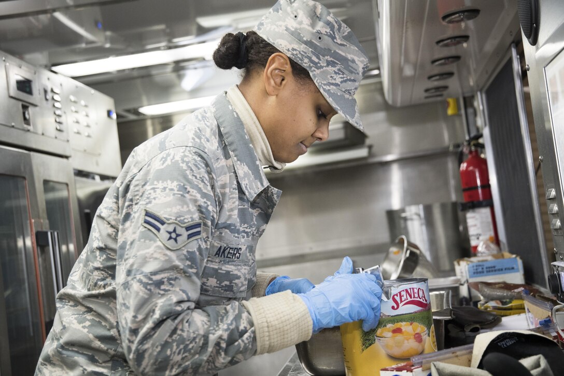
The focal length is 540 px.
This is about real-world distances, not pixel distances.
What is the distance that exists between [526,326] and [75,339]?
1.15 metres

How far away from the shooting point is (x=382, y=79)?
304 cm

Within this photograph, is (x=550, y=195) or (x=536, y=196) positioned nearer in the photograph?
(x=550, y=195)

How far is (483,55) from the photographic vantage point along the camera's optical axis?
2311 mm

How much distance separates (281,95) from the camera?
1208mm

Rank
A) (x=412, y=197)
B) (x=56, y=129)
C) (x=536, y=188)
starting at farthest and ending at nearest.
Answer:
(x=412, y=197) > (x=56, y=129) > (x=536, y=188)

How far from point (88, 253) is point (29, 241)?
1.45 meters

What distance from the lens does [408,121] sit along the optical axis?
4.17 m

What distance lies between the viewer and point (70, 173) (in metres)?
2.79

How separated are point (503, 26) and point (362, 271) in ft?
4.01

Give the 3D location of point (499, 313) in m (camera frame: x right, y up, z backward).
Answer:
(0.70, -0.40, -1.72)

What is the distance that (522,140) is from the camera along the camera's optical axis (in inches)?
85.3

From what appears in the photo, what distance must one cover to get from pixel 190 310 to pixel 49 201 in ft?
6.38

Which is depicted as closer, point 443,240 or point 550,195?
point 550,195

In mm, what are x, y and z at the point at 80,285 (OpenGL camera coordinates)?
(-429, -208, -1146)

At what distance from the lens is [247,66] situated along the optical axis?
1.28 m

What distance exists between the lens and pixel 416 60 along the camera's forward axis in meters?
2.31

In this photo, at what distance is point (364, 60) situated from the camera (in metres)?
1.29

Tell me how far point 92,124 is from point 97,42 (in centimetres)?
50

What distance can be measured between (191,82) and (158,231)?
125 inches

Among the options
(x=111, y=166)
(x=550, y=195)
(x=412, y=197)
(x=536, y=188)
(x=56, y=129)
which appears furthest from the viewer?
(x=412, y=197)

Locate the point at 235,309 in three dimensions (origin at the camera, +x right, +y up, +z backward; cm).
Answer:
(-9, -22, -99)

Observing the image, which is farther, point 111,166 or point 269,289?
point 111,166
